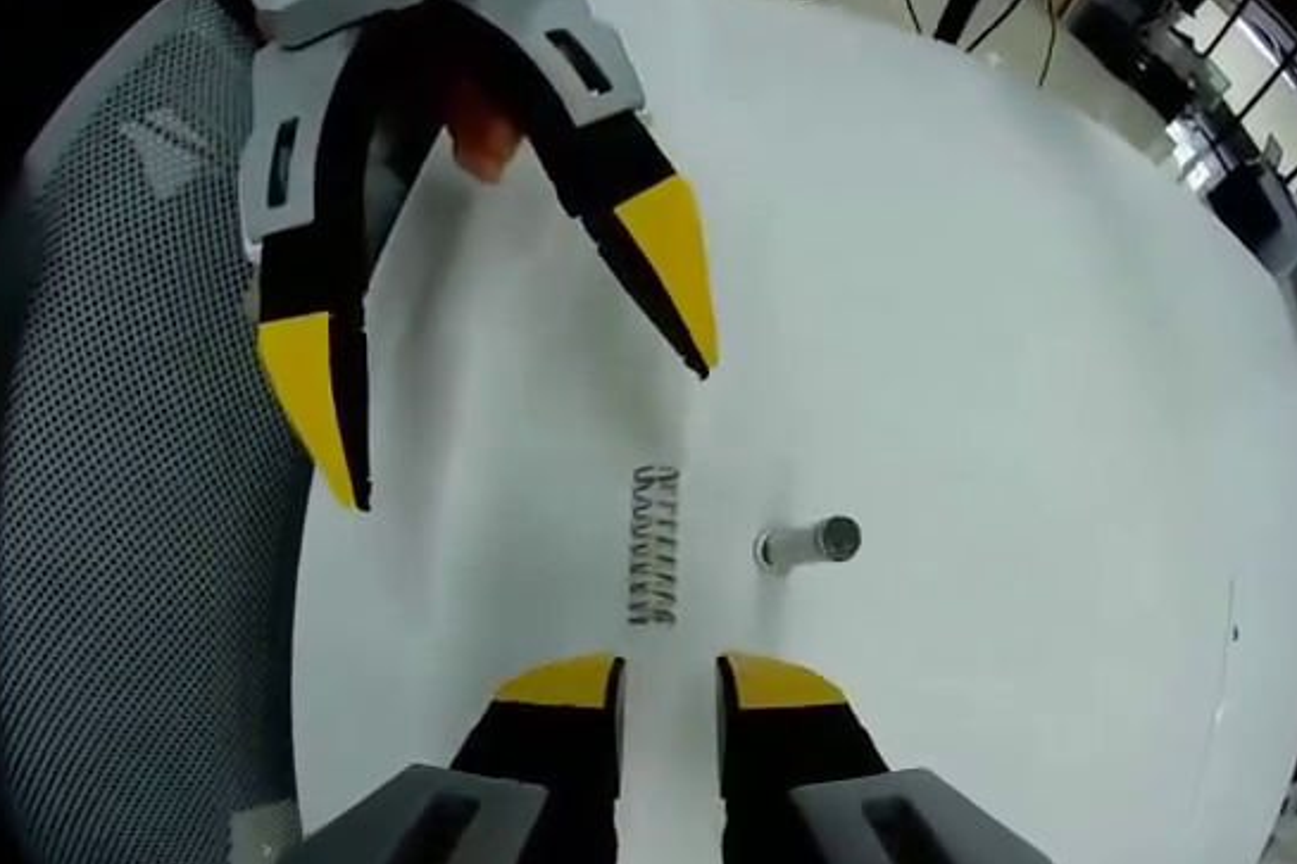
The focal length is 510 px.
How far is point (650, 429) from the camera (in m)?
0.18
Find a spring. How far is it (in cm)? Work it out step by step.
Pixel: (658, 484)
Edges: (651, 625), (657, 468)
Apparent size = √((657 - 651)² + (625 - 468)²) = 157 px
Physical size ≈ 5.4 cm
Distance from the camera = focal length × physical size / apparent size = 510 × 5.4 / 157 = 17.5 cm
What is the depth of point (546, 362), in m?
0.18
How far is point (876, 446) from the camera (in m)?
0.18
